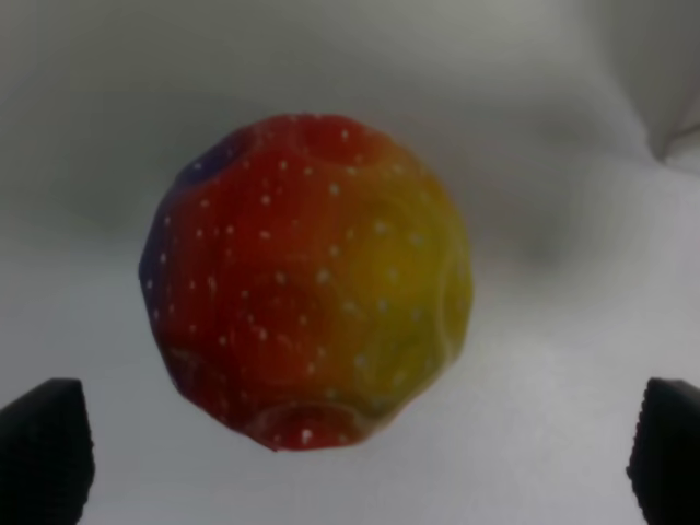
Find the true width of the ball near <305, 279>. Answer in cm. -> Width-wise, the ball near <305, 279> comes in at 5.9 centimetres.
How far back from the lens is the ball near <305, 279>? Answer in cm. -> The ball near <305, 279> has a depth from the camera of 10.5 centimetres.
